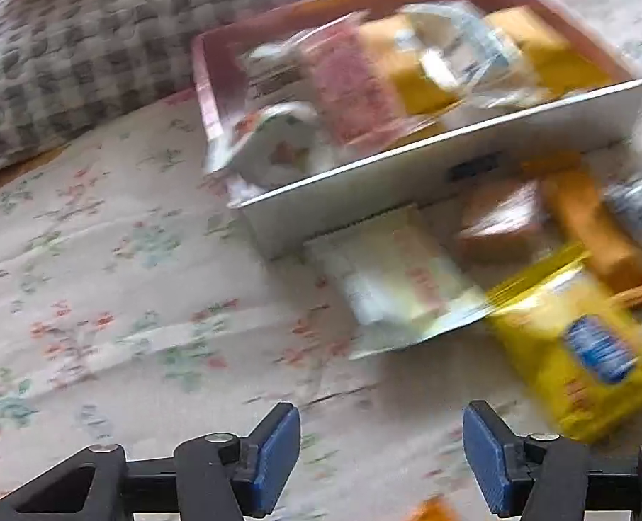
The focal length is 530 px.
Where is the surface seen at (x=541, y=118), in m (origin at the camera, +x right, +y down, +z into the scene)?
(0.116, -0.078, 0.261)

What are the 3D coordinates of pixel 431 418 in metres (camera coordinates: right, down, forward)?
(0.048, 0.069, 0.220)

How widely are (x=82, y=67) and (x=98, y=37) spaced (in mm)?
27

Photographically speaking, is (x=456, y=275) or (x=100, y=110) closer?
(x=456, y=275)

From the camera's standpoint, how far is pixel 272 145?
0.269 m

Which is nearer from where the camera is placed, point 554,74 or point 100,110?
point 554,74

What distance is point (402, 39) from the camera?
1.037 ft

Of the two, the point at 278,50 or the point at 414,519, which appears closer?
the point at 414,519

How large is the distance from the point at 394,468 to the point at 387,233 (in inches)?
4.68

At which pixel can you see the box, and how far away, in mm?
[424,167], 265 mm

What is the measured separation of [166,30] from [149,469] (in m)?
0.372

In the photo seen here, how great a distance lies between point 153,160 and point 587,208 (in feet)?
0.909

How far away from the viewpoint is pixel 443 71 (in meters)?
0.301

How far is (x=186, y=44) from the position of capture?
38.5 centimetres

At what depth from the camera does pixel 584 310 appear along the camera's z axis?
207 millimetres

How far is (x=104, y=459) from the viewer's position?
3.50 inches

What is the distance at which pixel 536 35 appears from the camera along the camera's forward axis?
0.298 metres

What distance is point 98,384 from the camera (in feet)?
0.831
